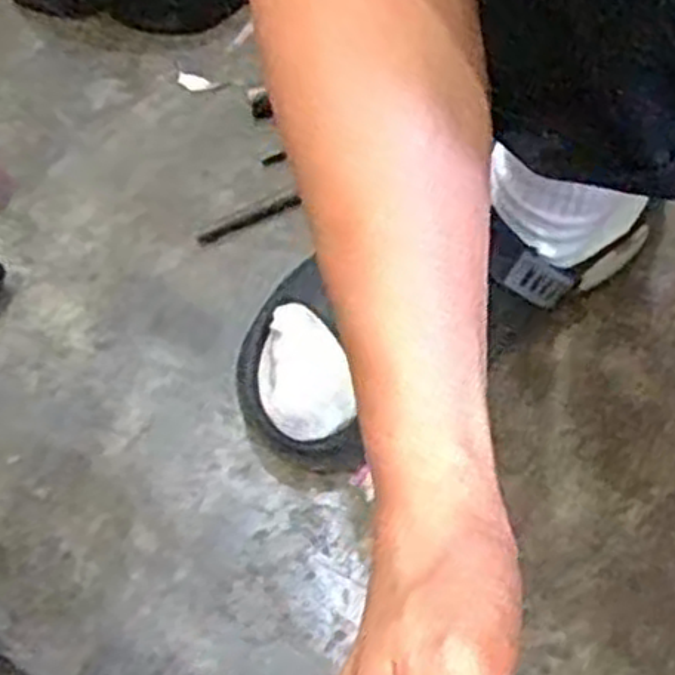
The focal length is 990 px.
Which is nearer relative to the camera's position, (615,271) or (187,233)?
(615,271)

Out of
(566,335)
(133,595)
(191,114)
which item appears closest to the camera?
(133,595)

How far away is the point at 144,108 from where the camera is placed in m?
0.687

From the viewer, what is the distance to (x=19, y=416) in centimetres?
56.9

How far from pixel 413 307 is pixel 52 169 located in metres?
0.399

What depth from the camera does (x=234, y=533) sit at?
1.710 feet

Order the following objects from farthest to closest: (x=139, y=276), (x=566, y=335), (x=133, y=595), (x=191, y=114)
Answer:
1. (x=191, y=114)
2. (x=139, y=276)
3. (x=566, y=335)
4. (x=133, y=595)

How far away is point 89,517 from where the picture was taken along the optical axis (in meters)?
0.532

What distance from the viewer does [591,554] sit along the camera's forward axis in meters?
0.489

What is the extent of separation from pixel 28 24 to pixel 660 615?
0.581 meters

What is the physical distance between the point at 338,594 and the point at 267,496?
6.8cm

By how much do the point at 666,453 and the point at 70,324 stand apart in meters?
0.346

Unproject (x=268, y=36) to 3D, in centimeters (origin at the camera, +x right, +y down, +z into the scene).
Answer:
(-2.2, -10.2, 34.4)

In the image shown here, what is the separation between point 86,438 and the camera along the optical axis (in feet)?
1.823

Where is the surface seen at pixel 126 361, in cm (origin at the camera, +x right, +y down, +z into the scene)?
(-11.5, 1.4, 57.9)

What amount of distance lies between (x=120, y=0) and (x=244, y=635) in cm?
45.0

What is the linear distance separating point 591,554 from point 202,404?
22.7 centimetres

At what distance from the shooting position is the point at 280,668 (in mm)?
477

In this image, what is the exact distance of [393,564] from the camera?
12.70 inches

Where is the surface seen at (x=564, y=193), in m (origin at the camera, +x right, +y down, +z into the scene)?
(0.110, -0.070, 0.470)

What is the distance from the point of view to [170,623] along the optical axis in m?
0.498

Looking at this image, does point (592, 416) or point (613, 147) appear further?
point (592, 416)

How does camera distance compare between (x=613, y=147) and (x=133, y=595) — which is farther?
(x=133, y=595)
